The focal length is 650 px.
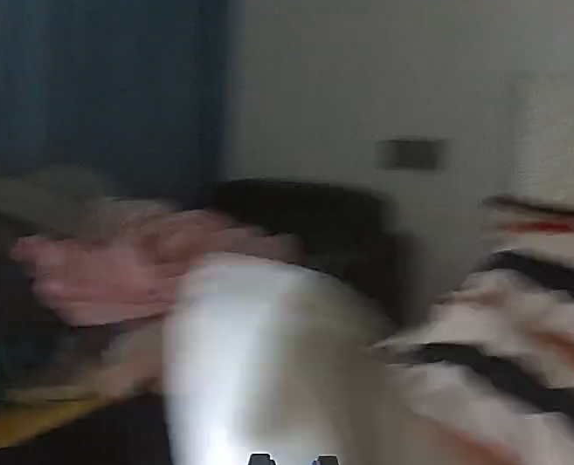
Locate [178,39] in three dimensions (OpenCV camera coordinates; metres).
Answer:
(-0.339, -0.614, 1.967)

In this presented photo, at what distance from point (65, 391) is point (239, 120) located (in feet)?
4.303

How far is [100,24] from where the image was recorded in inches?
68.39

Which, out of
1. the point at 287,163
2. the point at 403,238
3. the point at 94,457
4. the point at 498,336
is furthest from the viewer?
the point at 287,163

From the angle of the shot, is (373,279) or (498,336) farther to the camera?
(373,279)

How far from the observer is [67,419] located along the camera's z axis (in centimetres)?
102.5

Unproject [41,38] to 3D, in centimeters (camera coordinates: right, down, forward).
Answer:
(-64.4, -52.8, 158.3)

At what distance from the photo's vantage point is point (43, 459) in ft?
3.226

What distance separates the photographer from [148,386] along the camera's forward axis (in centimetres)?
113.3

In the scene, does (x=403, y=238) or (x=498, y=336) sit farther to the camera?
(x=403, y=238)

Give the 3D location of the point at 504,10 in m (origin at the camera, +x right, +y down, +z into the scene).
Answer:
(0.578, -0.614, 1.617)

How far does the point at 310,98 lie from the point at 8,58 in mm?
929

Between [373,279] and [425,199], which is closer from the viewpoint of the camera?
[373,279]

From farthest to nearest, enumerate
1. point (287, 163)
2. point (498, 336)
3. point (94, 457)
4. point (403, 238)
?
1. point (287, 163)
2. point (403, 238)
3. point (94, 457)
4. point (498, 336)

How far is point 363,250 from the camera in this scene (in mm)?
1476

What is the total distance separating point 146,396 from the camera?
1.122 m

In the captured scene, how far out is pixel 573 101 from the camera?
1447 mm

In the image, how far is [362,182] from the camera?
1.926 metres

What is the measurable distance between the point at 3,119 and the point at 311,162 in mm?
953

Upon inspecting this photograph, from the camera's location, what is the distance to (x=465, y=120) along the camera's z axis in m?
1.701

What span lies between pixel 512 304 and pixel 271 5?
4.889ft

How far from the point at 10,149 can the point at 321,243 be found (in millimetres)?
873

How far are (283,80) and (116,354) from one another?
1.194 m
